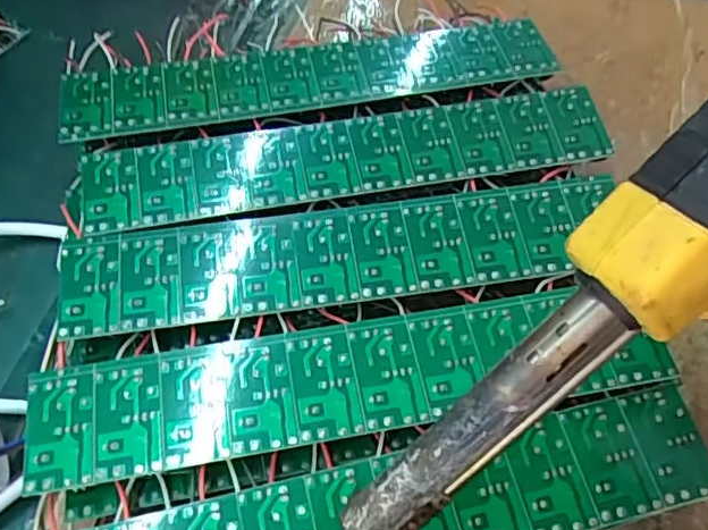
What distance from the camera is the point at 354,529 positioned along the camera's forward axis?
162 mm

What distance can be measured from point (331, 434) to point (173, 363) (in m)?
0.056

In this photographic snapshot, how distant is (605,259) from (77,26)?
0.296 metres

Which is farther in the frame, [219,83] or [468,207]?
[219,83]

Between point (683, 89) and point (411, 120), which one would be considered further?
point (683, 89)

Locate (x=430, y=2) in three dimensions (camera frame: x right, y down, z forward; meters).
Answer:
(0.039, -0.133, 0.338)

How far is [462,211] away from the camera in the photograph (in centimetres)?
24.5

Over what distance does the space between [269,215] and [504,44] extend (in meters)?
0.132

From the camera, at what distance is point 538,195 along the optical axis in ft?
0.814

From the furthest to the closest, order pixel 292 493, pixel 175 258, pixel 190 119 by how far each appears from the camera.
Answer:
pixel 190 119, pixel 175 258, pixel 292 493

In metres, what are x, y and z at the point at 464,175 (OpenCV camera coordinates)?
(0.043, -0.034, 0.256)

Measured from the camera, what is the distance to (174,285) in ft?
0.752

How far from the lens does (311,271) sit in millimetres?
233

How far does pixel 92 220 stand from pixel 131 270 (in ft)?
0.084

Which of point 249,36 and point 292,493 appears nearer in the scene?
point 292,493

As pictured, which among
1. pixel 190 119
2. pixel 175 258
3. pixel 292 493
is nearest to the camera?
pixel 292 493

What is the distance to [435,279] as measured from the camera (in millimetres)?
232

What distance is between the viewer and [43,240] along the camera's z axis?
273 mm

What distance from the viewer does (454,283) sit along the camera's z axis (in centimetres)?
23.1

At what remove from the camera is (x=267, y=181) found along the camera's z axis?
24.9cm

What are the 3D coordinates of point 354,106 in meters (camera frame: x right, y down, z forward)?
(0.000, -0.065, 0.271)

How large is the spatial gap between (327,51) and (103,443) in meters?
0.180
